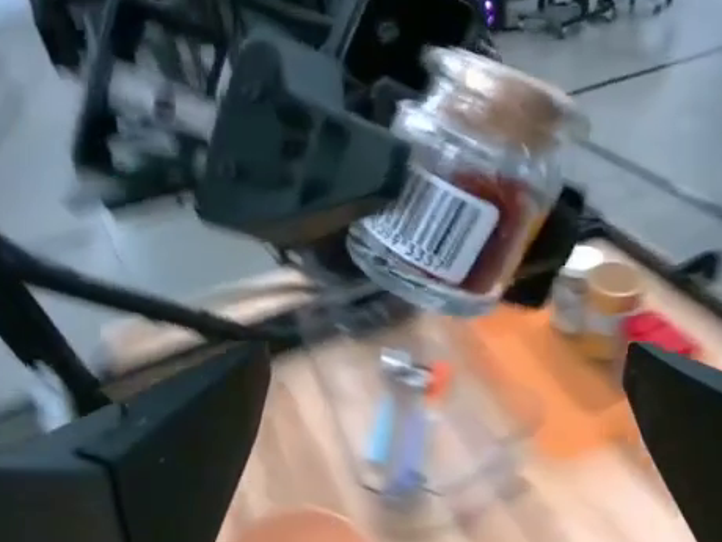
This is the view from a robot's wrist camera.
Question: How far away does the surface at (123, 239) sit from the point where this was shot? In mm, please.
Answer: 2700 millimetres

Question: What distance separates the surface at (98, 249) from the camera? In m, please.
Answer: 2.67 metres

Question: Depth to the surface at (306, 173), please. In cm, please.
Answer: 13 centimetres

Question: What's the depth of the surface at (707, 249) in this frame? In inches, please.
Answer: 80 inches

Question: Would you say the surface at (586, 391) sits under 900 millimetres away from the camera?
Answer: yes

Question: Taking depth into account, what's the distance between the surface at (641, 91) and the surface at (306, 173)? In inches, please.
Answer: 157 inches

